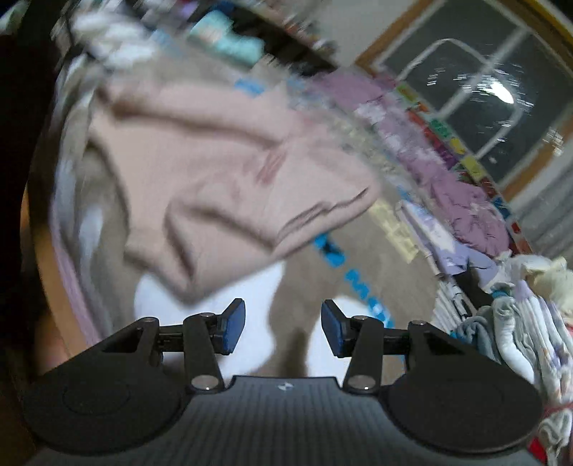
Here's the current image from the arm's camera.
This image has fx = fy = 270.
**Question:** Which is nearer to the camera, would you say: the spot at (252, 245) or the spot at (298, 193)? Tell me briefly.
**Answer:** The spot at (252, 245), by the look of it.

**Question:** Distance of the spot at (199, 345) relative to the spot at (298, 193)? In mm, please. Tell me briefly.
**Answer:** 189 millimeters

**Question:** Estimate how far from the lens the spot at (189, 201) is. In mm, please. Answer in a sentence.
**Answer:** The camera is 168 millimeters from the spot at (189, 201).

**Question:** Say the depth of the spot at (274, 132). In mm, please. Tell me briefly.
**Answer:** Somewhere near 285 millimeters.

